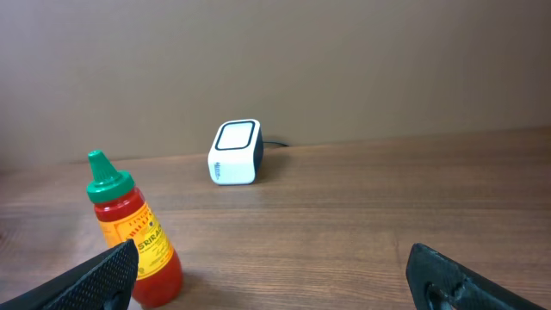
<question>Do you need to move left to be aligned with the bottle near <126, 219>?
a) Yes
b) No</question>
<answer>a) Yes</answer>
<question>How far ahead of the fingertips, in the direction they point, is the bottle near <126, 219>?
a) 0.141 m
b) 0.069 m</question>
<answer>a) 0.141 m</answer>
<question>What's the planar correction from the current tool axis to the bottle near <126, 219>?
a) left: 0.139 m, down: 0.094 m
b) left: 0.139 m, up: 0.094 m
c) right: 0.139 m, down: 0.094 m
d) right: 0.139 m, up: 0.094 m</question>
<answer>a) left: 0.139 m, down: 0.094 m</answer>
